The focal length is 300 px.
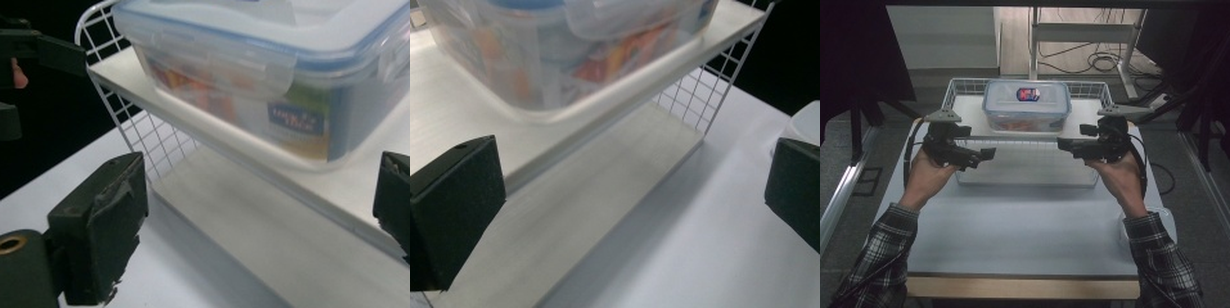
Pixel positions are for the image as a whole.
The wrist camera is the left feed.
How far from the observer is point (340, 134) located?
0.450 feet

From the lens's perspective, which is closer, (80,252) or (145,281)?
(80,252)

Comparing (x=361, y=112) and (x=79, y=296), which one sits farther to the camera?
(x=361, y=112)

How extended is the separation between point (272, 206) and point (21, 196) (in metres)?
0.42

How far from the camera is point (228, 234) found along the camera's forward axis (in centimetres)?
35.6

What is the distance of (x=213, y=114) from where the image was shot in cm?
20.0

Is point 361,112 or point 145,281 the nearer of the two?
point 361,112

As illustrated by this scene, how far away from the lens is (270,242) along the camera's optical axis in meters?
0.33

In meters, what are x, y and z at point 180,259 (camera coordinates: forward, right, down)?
(0.367, -0.029, 0.126)

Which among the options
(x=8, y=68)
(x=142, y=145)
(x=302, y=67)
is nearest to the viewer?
(x=302, y=67)

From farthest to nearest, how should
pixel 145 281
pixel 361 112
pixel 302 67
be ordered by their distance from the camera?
1. pixel 145 281
2. pixel 361 112
3. pixel 302 67

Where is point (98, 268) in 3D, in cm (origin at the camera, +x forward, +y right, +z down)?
(7.2, -2.4, 2.6)

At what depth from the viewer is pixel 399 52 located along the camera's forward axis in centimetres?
12.4

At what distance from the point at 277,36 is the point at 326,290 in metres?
0.26

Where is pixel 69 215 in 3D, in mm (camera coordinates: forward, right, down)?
(67, -28, 13)

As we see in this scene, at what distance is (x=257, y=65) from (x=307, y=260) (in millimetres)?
249

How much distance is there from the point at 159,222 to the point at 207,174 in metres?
0.09

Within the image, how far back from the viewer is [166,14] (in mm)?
180

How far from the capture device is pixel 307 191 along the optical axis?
0.15 meters

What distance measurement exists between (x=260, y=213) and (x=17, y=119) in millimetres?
268

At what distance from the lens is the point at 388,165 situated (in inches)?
3.30

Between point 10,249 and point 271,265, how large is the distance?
290 mm

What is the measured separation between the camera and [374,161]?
0.491 feet
